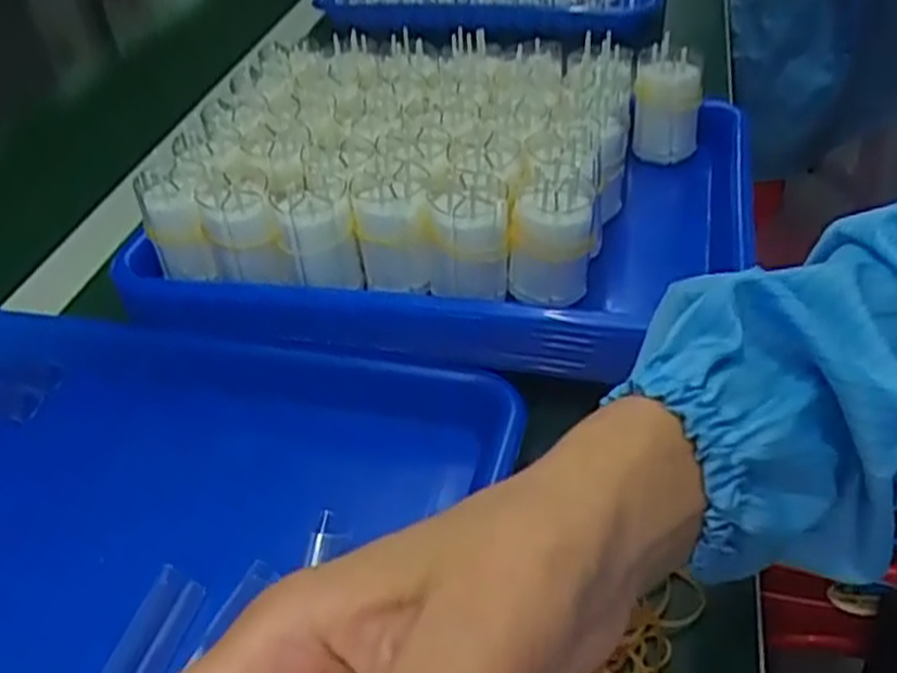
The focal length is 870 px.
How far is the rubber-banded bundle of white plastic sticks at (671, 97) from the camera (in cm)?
53.9
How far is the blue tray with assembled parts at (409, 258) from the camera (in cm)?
49.5
